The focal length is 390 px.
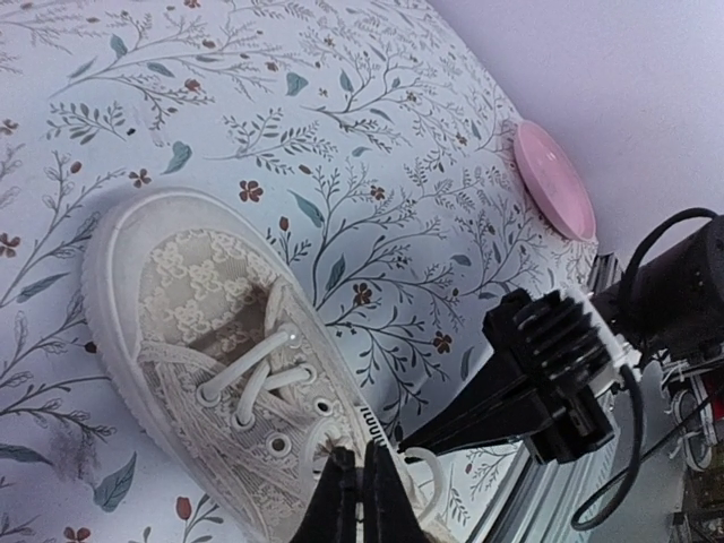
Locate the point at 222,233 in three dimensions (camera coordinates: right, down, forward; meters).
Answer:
(-0.057, -0.013, 0.153)

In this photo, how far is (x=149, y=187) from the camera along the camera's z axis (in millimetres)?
190

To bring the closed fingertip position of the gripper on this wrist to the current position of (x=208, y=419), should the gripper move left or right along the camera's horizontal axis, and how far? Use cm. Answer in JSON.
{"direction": "left", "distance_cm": 5.3}

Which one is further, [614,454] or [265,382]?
[614,454]

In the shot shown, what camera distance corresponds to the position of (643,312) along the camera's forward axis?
177 mm

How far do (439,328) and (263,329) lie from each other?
0.156m

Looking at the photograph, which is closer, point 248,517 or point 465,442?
point 248,517

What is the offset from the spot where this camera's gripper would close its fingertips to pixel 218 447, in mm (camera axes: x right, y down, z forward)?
(-48, 10, 23)

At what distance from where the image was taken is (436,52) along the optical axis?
1.604ft

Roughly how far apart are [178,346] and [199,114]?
0.167 m

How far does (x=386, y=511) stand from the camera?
6.4 cm

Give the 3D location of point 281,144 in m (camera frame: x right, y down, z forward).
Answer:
(-0.054, -0.085, 0.257)

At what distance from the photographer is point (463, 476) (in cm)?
23.6

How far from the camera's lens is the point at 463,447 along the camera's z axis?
0.599ft

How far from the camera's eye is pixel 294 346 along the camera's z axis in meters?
0.151

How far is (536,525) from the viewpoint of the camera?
25.7 centimetres

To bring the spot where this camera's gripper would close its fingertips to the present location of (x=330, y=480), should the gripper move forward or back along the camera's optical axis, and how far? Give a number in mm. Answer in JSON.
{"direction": "back", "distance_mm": 19}

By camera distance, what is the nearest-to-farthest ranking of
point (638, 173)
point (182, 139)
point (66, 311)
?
point (66, 311), point (182, 139), point (638, 173)

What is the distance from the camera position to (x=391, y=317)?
254 millimetres

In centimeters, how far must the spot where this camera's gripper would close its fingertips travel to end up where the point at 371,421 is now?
6.2

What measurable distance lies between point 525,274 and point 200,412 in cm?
35.0

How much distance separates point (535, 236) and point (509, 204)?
53mm

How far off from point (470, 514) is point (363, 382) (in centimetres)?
13.0

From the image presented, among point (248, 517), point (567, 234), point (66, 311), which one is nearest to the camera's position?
point (248, 517)

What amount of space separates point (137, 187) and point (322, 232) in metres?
0.119

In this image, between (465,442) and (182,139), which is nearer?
(465,442)

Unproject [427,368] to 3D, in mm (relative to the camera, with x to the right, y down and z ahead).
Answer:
(46, 69, 254)
